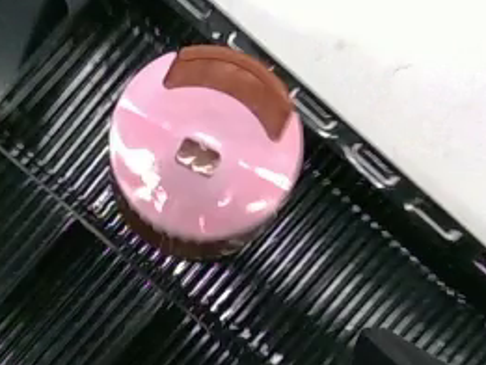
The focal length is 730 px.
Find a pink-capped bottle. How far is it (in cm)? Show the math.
Position in the image: (207, 135)
Edges: (110, 151), (302, 151)
Span in pixels = 302 − 110 = 192 px
True span ≈ 4.6 cm
Depth = focal length × true span / span in pixels = 730 × 4.6 / 192 = 17.5 cm
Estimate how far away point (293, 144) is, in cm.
17.3
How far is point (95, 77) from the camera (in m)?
0.272
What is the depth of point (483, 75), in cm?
28.3
